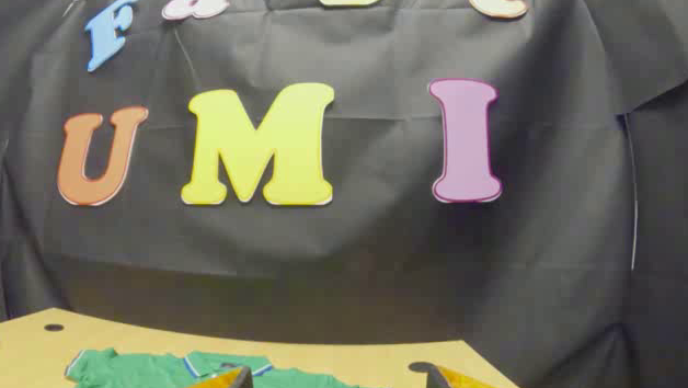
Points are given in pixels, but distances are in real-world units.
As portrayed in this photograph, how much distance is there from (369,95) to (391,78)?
0.076 m

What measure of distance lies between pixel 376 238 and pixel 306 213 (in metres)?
0.159

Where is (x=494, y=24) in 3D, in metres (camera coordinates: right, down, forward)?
(0.396, -0.520, 0.770)

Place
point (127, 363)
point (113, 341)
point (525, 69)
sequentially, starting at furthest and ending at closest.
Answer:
point (525, 69) → point (113, 341) → point (127, 363)

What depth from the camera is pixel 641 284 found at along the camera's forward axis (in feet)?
1.829

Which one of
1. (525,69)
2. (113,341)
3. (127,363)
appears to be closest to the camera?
(127,363)

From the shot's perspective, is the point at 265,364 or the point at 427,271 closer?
the point at 265,364

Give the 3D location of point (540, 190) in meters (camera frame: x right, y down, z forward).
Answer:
(0.442, -0.017, 0.702)

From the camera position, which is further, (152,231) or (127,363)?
(152,231)

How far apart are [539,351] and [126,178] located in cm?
111.6

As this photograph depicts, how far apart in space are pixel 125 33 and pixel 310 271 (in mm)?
1032

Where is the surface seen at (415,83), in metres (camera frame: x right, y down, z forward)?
(0.166, -0.293, 0.769)

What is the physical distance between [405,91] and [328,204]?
0.343 meters

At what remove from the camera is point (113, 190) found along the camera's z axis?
0.755 meters

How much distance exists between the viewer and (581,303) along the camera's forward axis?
63.3cm

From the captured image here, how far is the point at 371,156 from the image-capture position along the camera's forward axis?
0.746 meters

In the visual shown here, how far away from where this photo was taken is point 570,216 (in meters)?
0.675

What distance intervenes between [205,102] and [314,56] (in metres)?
0.301

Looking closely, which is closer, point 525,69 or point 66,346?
point 66,346

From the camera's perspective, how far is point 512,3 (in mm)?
772

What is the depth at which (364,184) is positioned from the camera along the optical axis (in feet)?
2.411

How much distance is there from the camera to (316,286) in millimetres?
724

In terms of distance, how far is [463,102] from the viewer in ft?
2.340
